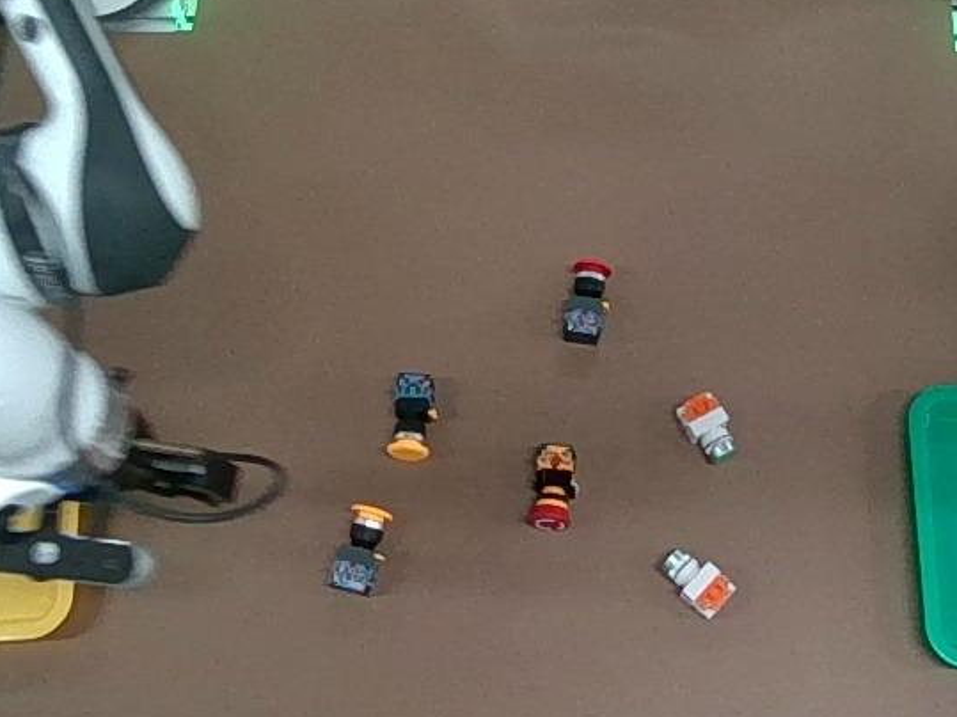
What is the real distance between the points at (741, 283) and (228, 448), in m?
0.53
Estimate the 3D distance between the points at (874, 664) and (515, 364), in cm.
43.5
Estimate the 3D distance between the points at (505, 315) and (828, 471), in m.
0.35
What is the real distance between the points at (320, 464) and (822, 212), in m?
0.56
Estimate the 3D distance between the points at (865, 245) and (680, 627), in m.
0.43
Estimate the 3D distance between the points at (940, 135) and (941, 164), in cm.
3.3
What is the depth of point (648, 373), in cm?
112.6
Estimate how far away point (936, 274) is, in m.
1.16
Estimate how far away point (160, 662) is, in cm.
103.6
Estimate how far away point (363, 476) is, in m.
1.10
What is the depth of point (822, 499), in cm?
108.5
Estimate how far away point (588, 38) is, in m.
1.24
